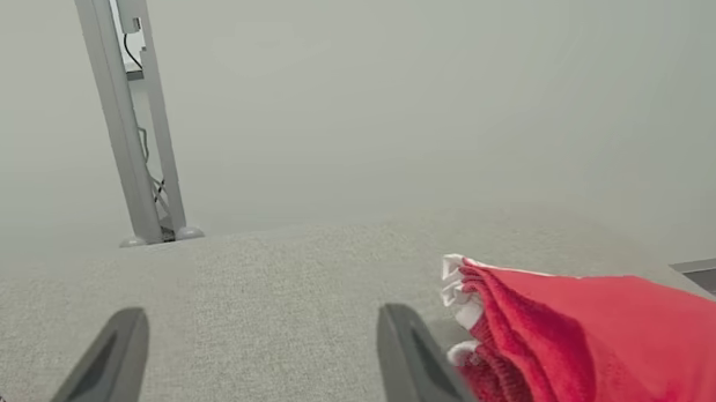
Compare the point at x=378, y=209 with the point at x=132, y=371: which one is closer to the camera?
point at x=132, y=371
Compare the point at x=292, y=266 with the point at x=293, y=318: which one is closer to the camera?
point at x=293, y=318
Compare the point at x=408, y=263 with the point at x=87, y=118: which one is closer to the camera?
point at x=408, y=263
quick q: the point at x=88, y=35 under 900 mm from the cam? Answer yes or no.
yes
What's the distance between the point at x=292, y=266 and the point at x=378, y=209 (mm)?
405
